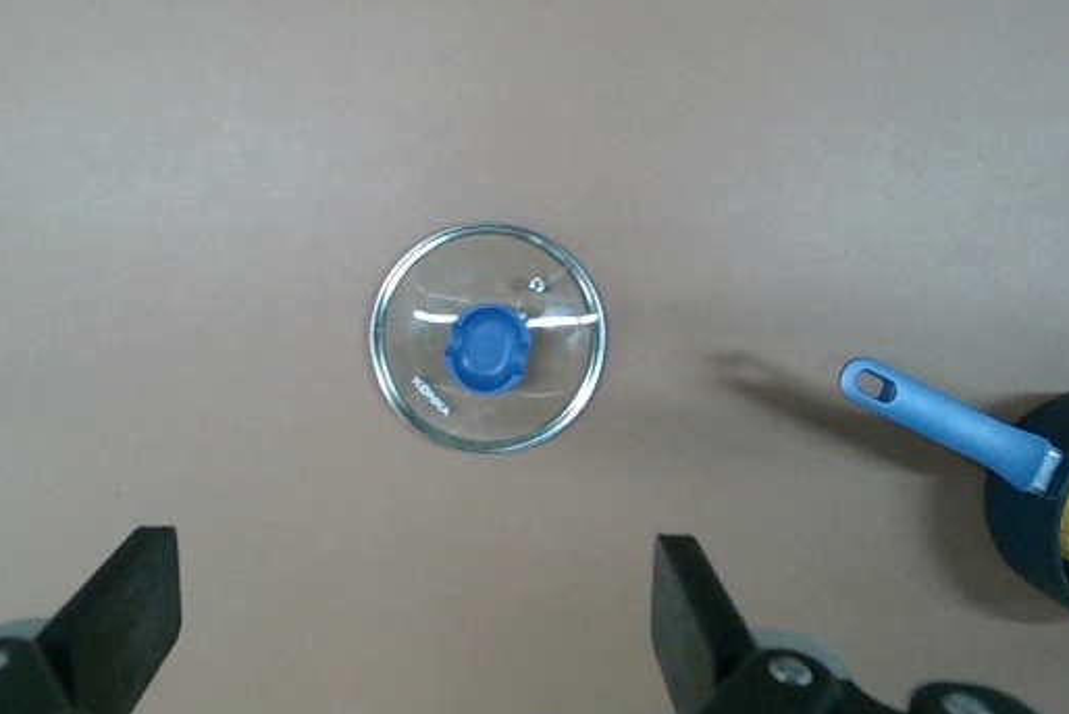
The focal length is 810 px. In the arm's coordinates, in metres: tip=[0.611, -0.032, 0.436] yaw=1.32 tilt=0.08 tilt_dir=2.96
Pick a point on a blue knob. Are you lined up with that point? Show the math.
Blue knob: pixel (487, 350)
Where the gripper would land: (458, 363)
Error right in the picture: about 0.021 m
Error up in the picture: about 0.008 m
Picture right, in the arm's axes = (cos(yaw), sin(yaw)) = (cos(1.32), sin(1.32)) = (0.248, 0.969)
Picture up, in the arm's axes = (-sin(yaw), cos(yaw)) = (-0.969, 0.248)
Move = error right * picture right + error up * picture up = 0.021 * (0.248, 0.969) + 0.008 * (-0.969, 0.248) = (-0.003, 0.022) m
Goal = tip + move = (0.611, -0.032) + (-0.003, 0.022) = (0.608, -0.010) m
Distance to move = sqrt((-0.003)^2 + 0.022^2) = 0.022 m
Lined up (within 0.02 m)? 0.022 >= 0.02, so no
